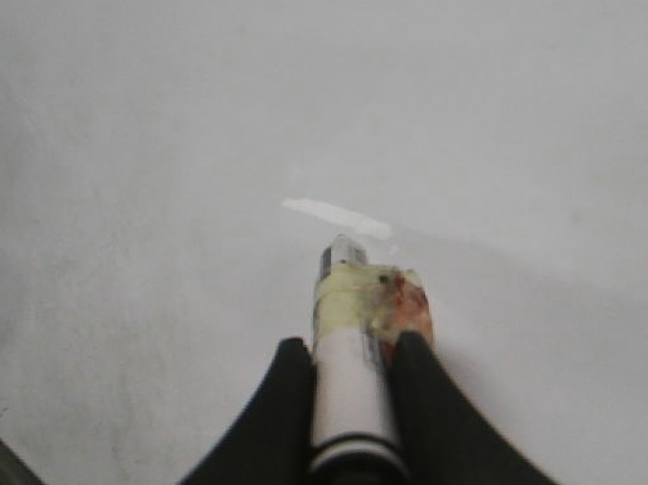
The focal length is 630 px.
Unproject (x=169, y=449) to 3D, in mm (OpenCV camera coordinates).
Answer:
(-70, 94, 296)

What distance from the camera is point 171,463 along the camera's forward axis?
11.59 inches

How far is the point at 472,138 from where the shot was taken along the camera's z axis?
213mm

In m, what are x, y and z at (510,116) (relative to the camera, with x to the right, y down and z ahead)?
(0.062, -0.042, 0.206)

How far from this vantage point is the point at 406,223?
226mm

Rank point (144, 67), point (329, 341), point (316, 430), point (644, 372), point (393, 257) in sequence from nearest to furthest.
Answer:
point (316, 430), point (329, 341), point (644, 372), point (393, 257), point (144, 67)

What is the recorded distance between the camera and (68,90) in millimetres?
365

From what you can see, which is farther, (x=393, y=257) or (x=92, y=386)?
(x=92, y=386)

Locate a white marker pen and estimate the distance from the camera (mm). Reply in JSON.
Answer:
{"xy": [352, 390], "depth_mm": 94}

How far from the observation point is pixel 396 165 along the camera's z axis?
0.231 m

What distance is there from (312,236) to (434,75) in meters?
0.078

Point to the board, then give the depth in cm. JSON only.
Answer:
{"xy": [513, 113], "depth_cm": 20.5}

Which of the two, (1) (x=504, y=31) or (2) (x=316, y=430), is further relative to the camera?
(1) (x=504, y=31)

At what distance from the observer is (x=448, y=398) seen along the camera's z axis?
0.090 meters

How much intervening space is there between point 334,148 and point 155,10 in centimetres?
14.1

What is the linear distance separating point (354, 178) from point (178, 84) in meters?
0.118

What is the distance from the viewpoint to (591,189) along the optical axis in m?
0.189

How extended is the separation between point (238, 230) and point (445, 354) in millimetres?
109

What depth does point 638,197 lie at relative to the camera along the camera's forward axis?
18.2 cm
